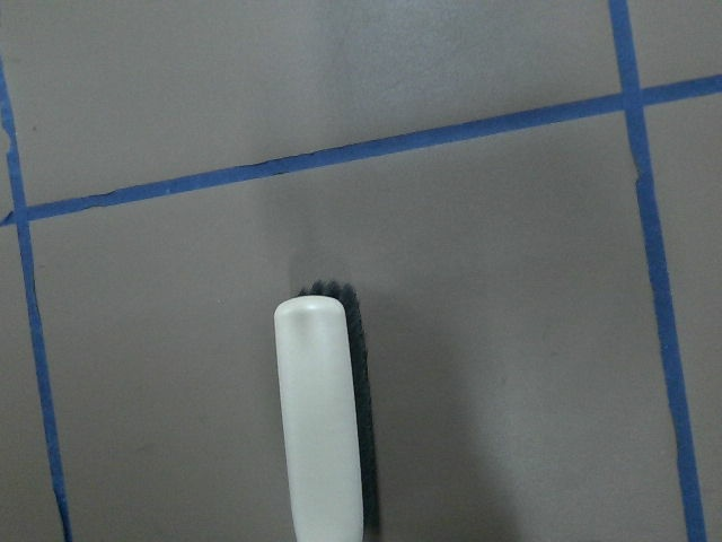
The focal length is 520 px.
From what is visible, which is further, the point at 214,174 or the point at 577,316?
the point at 214,174

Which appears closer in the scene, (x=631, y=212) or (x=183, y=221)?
(x=631, y=212)

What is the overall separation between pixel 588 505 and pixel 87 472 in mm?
326

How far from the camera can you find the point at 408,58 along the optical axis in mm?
313

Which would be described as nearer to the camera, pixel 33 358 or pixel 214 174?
pixel 214 174

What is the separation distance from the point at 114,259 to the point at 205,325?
0.258ft

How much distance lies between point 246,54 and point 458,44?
0.434 ft

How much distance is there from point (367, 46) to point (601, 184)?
0.161 meters

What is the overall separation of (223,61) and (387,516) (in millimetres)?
305

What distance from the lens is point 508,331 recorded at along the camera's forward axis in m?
0.308

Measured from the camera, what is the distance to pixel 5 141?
0.363m

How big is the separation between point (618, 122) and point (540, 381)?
154mm

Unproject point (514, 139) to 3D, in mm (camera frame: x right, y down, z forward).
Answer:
(89, -76, 304)

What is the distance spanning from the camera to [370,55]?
1.041 feet

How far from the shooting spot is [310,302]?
0.274m

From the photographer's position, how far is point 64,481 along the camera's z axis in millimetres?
362

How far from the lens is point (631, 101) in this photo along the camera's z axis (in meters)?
0.292

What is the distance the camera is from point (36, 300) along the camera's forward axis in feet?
1.189

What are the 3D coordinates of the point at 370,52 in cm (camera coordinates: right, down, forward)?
(0.5, -13.2, 31.7)

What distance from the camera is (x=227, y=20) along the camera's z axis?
13.09 inches

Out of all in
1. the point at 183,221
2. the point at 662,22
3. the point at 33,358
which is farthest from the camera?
the point at 33,358

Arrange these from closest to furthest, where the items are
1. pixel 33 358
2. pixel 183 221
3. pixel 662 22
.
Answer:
pixel 662 22 → pixel 183 221 → pixel 33 358

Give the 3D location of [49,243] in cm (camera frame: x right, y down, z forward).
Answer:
(-21.6, -1.8, 35.9)
